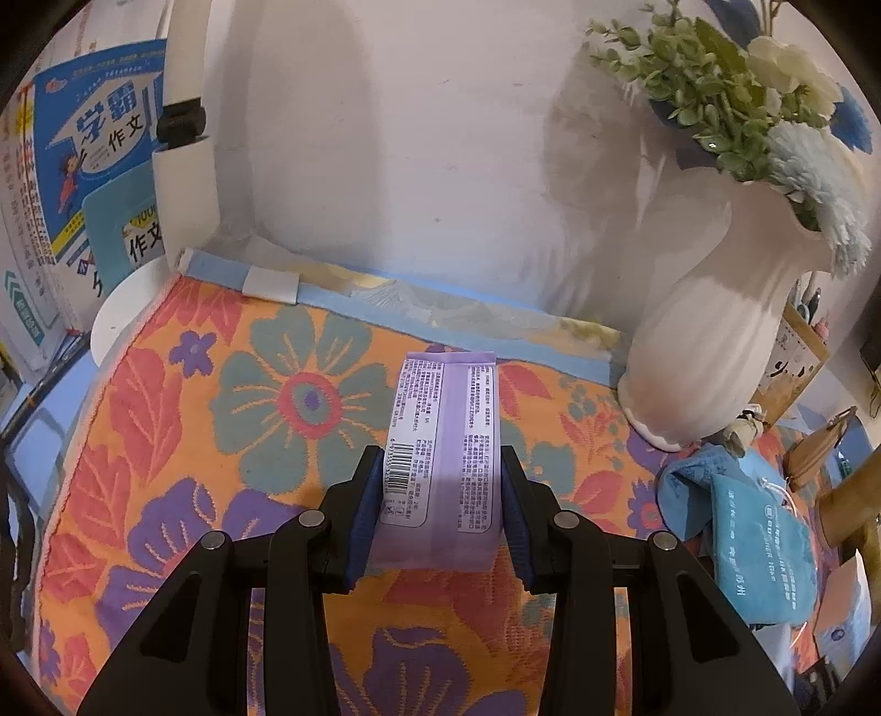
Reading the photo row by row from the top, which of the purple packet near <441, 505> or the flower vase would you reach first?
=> The flower vase
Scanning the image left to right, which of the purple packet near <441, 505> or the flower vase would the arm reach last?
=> The flower vase
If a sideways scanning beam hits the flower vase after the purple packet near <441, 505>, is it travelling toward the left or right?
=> Right
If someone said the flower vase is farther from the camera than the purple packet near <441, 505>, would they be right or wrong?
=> Right
